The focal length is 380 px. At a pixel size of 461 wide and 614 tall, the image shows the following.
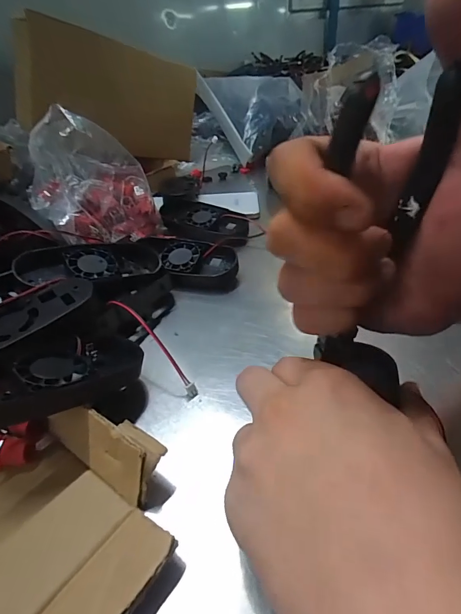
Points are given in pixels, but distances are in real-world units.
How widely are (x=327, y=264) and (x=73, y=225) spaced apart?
298 mm

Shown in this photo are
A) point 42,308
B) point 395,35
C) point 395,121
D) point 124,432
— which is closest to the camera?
point 124,432

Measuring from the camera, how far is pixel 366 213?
13.2cm

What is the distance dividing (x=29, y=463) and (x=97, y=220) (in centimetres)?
24.6

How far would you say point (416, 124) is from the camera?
694mm

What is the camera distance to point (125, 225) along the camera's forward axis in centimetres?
39.5

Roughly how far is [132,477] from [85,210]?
0.27 metres

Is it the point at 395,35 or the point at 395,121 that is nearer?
the point at 395,121

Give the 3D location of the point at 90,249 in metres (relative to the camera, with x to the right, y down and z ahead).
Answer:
(-0.121, -0.050, 0.329)

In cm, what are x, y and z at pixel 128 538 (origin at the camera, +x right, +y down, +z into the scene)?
(-5.0, 11.3, 18.6)

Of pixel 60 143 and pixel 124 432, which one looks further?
pixel 60 143

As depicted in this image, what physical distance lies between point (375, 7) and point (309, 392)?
6.017ft

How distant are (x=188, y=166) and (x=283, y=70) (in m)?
0.47

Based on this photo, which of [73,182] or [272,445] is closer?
[272,445]

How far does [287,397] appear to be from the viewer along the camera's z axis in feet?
0.51

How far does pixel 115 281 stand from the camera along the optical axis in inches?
12.35

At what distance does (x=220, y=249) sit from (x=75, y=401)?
217 mm

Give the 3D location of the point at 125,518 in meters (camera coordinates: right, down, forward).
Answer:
(-0.052, 0.106, 0.190)

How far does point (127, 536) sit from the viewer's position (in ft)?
0.61

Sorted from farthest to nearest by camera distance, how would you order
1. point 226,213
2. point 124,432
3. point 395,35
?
point 395,35 > point 226,213 > point 124,432

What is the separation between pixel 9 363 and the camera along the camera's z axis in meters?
0.21

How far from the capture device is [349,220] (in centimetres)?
13.3

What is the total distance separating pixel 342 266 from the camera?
0.479 ft
